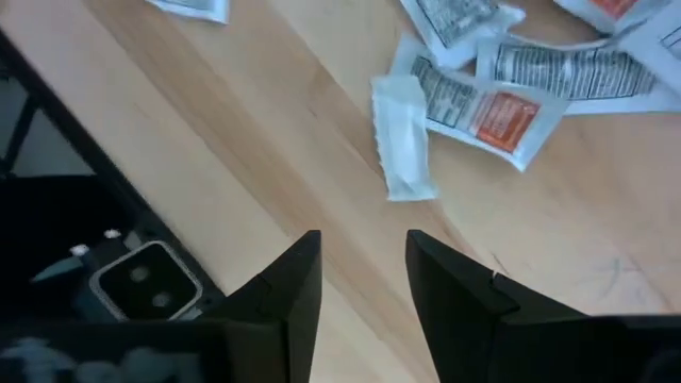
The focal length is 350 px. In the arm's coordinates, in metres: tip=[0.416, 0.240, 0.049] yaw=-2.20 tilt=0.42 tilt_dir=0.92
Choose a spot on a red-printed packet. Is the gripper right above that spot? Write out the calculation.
Red-printed packet: pixel (484, 107)
Where the gripper would land: (412, 192)
Error right in the picture ≈ 0.025 m
Error up in the picture ≈ 0.038 m
Picture right, in the arm's axes = (cos(yaw), sin(yaw)) = (cos(-2.20), sin(-2.20)) = (-0.589, -0.808)
Picture up, in the arm's axes = (-sin(yaw), cos(yaw)) = (0.808, -0.589)
Move = error right × picture right + error up × picture up = 0.025 × (-0.589, -0.808) + 0.038 × (0.808, -0.589) = (0.016, -0.043) m
Goal = tip + move = (0.416, 0.240) + (0.016, -0.043) = (0.432, 0.197) m
Distance to move = √(0.016² + (-0.043)²) = 0.046 m
Lined up (within 0.02 m)? 0.046 ≥ 0.02, so no
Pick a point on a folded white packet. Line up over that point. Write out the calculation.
Folded white packet: pixel (405, 151)
Where the gripper would land: (412, 192)
Error right in the picture ≈ -0.005 m
Error up in the picture ≈ 0.019 m
Picture right, in the arm's axes = (cos(yaw), sin(yaw)) = (cos(-2.20), sin(-2.20)) = (-0.589, -0.808)
Picture up, in the arm's axes = (-sin(yaw), cos(yaw)) = (0.808, -0.589)
Move = error right × picture right + error up × picture up = -0.005 × (-0.589, -0.808) + 0.019 × (0.808, -0.589) = (0.018, -0.007) m
Goal = tip + move = (0.416, 0.240) + (0.018, -0.007) = (0.434, 0.233) m
Distance to move = √(0.018² + (-0.007)²) = 0.019 m
Lined up to begin with (within 0.02 m)? 0.019 < 0.02, so yes
